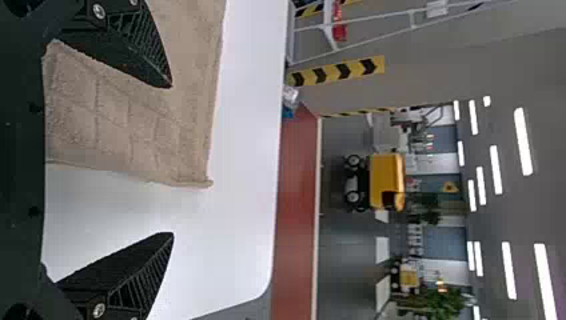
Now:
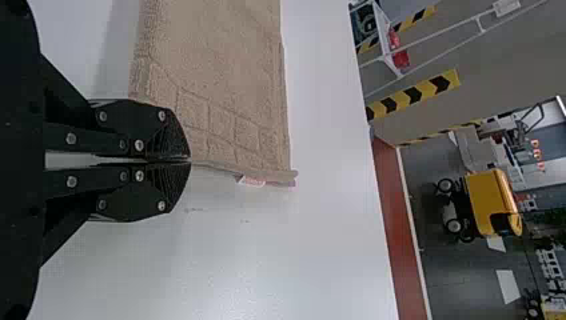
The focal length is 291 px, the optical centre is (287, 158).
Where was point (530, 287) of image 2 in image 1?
[397, 251]
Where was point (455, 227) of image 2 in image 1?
[353, 198]
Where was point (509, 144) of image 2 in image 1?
[412, 134]
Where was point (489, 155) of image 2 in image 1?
[394, 140]
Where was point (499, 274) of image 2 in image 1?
[378, 239]
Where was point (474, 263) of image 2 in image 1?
[361, 229]
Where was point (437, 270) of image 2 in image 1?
[330, 232]
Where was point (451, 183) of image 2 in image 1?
[359, 159]
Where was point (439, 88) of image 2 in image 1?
[367, 70]
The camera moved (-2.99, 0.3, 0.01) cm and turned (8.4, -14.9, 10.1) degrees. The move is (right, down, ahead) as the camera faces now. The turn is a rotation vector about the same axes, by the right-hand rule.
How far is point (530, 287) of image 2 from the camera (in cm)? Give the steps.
Same point in image 1: (397, 251)
Lens distortion: small
Without the rotation = (397, 251) rotated by (-8.4, 14.9, -10.1) degrees = (530, 287)
Disparity in x = 530 - 530 = 0 px, too small to triangulate
Depth ≈ 751.2 cm
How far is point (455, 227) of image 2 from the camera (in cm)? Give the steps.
Same point in image 1: (353, 198)
Lens distortion: small
Without the rotation = (353, 198) rotated by (-8.4, 14.9, -10.1) degrees = (454, 228)
Disparity in x = 454 - 455 = -1 px, too small to triangulate
Depth ≈ 342.2 cm
